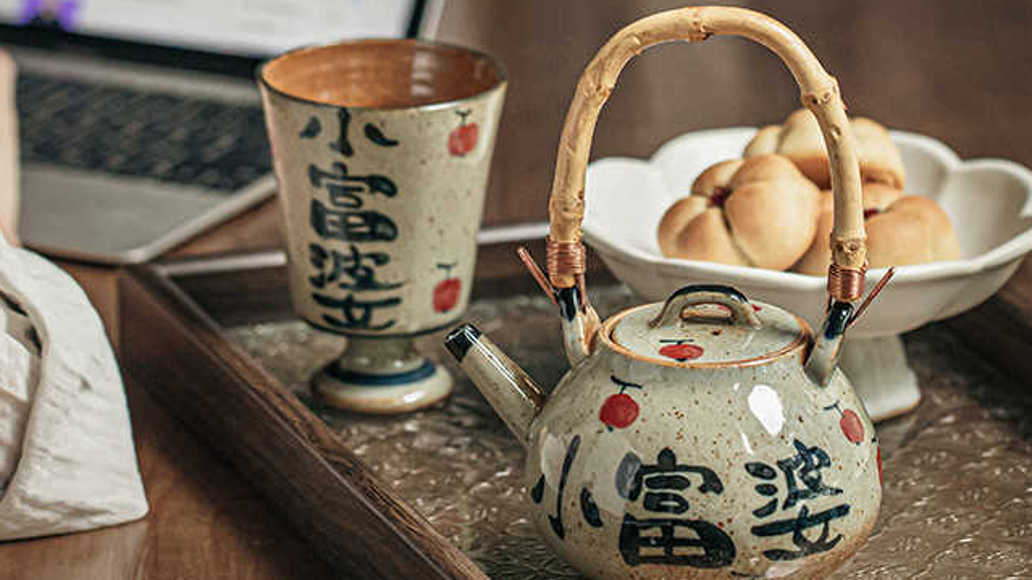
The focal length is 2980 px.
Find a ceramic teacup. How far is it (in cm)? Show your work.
Pixel: (380, 201)
Opposite edges: (380, 411), (383, 39)
Apparent size = √((383 - 380)² + (411 - 39)²) = 372 px
Real size ≈ 12.6 cm
Distance = focal length · real size / apparent size = 2980 · 12.6 / 372 = 100.9 cm
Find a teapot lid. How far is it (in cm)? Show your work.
Pixel: (706, 330)
Opposite edges: (603, 330), (809, 330)
Apparent size = 809 - 603 = 206 px
Real size ≈ 6.1 cm
Distance = focal length · real size / apparent size = 2980 · 6.1 / 206 = 88.2 cm
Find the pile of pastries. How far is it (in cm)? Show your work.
Pixel: (800, 205)
Opposite edges: (664, 215), (939, 205)
Apparent size = √((939 - 664)² + (215 - 205)²) = 275 px
Real size ≈ 9.3 cm
Distance = focal length · real size / apparent size = 2980 · 9.3 / 275 = 100.8 cm
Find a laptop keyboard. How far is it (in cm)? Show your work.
Pixel: (141, 133)
Opposite edges: (21, 113), (270, 155)
Apparent size = √((270 - 21)² + (155 - 113)²) = 253 px
Real size ≈ 11.3 cm
Distance = focal length · real size / apparent size = 2980 · 11.3 / 253 = 133.1 cm
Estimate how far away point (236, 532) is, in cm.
95.7
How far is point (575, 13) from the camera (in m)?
1.677
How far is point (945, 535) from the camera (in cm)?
93.2
